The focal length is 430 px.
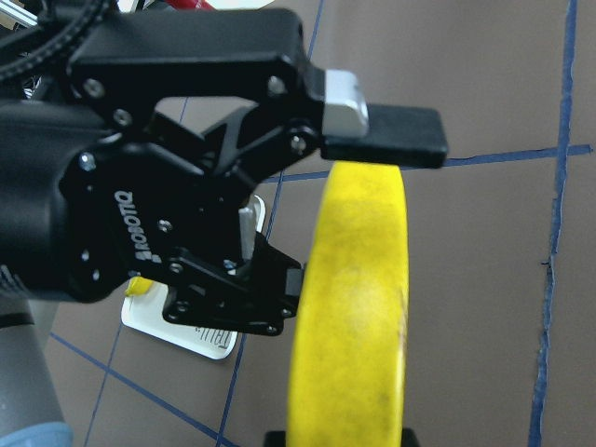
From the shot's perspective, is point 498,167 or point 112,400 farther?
point 112,400

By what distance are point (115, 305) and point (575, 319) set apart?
0.877 metres

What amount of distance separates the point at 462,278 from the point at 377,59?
1.154 ft

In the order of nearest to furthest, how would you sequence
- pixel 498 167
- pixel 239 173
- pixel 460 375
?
pixel 239 173, pixel 460 375, pixel 498 167

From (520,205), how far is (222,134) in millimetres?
371

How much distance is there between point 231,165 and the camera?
0.146 meters

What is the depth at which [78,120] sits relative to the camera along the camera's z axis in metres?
0.155

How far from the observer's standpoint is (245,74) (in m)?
0.125

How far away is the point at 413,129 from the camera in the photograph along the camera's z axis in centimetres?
14.0

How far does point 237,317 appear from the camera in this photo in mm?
232

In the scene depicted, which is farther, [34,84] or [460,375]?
[460,375]

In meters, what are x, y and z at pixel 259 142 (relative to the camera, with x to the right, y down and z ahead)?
(-0.013, -0.026, 0.139)

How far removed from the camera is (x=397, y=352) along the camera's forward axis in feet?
0.432

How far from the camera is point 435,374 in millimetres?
435

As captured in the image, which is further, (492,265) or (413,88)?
(413,88)

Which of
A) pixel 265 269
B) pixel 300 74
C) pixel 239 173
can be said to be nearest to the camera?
pixel 300 74

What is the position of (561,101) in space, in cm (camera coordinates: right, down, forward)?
(26.3, -12.2, 43.1)

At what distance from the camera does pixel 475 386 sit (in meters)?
0.407

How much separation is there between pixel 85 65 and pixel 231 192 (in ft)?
0.196

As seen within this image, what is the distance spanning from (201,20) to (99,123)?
0.053 meters

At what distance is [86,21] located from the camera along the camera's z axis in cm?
13.6

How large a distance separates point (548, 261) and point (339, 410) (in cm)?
34.6

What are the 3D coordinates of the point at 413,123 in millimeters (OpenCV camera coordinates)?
(37, -32, 141)
